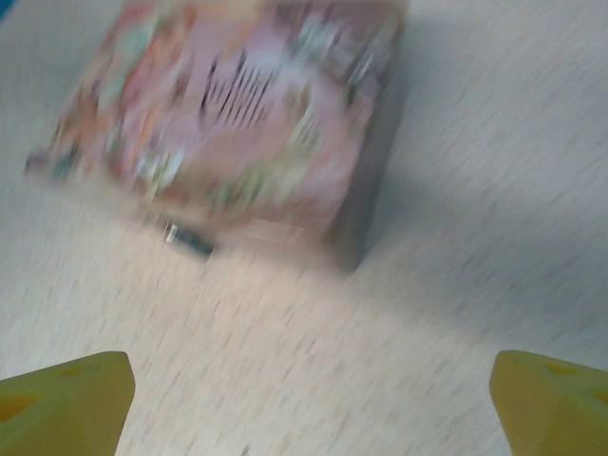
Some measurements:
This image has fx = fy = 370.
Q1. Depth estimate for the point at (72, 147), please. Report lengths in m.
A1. 0.266 m

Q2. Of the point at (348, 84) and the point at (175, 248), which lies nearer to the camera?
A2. the point at (348, 84)

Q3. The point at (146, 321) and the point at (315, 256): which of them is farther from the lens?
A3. the point at (146, 321)

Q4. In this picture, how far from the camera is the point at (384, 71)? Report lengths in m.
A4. 0.216 m

